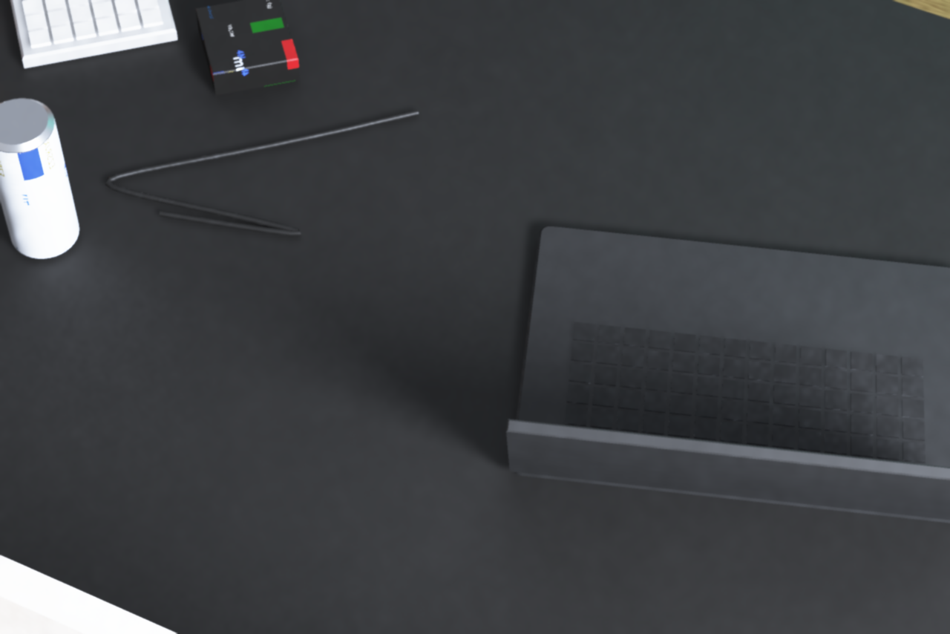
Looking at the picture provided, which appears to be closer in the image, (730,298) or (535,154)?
(730,298)

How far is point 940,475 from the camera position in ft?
3.895

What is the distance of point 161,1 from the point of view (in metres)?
1.663

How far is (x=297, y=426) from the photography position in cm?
142.9

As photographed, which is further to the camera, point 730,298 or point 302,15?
point 302,15

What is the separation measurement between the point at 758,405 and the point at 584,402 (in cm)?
12.9

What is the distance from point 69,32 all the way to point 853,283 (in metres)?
0.683

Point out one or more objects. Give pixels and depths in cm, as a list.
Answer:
- laptop (737, 373): 145.0 cm

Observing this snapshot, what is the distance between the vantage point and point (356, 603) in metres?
1.345

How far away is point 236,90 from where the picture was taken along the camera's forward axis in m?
1.620

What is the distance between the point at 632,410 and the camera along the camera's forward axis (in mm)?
1429

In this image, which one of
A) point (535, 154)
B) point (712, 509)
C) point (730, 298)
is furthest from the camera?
point (535, 154)

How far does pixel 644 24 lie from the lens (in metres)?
1.679

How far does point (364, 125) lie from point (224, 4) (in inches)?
6.62

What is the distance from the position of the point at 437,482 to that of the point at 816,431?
0.920ft

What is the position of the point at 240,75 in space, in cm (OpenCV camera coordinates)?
(-19.4, -20.0, 160.7)

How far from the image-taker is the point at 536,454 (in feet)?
4.241

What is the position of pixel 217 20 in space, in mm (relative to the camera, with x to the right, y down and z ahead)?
(-217, -250, 1634)
